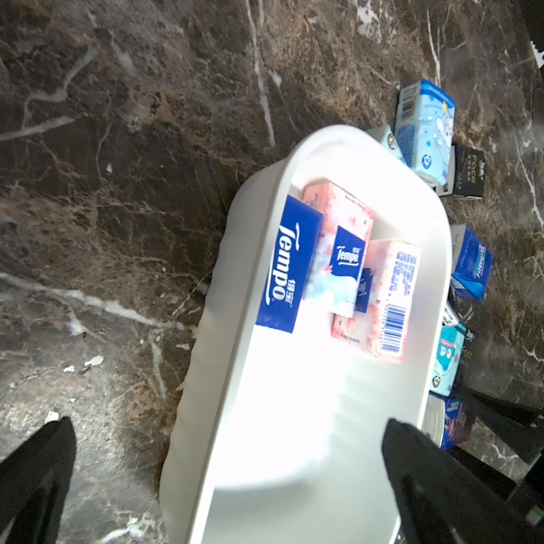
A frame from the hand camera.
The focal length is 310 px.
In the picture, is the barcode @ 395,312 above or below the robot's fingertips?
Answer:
above
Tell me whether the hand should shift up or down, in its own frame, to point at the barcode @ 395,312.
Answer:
down
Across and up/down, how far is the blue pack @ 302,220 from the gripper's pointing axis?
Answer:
right: 0.039 m, then up: 0.029 m
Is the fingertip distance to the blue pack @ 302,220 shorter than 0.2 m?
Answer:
yes
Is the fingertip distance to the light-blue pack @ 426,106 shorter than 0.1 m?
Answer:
no
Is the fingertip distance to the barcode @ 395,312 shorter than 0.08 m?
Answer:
no
